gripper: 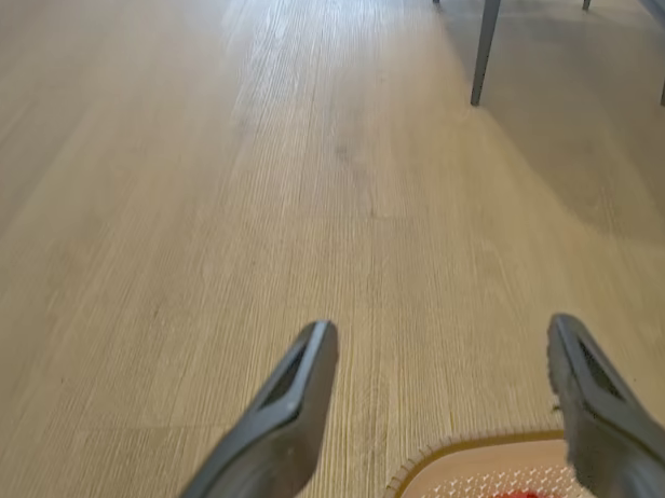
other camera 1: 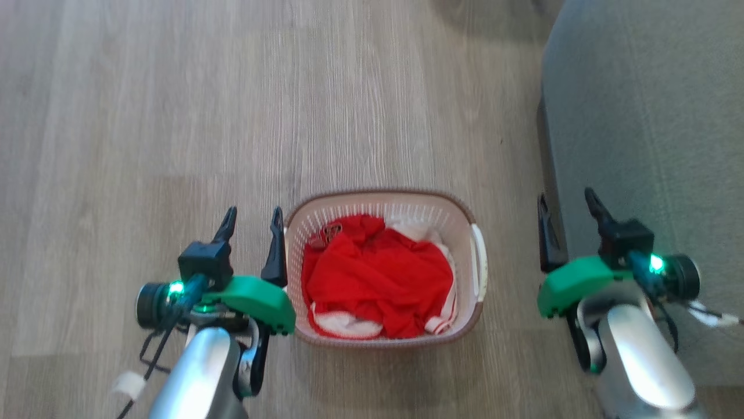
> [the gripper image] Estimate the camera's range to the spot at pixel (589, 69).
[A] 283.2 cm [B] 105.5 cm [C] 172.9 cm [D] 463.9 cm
[B]
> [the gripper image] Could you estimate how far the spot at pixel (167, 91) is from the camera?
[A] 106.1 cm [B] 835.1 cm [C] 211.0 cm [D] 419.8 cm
[A]
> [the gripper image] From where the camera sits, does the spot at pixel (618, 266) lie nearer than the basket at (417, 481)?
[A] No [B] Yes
[A]
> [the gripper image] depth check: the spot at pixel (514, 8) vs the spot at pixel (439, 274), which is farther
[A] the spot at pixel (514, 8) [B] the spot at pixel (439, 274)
[A]
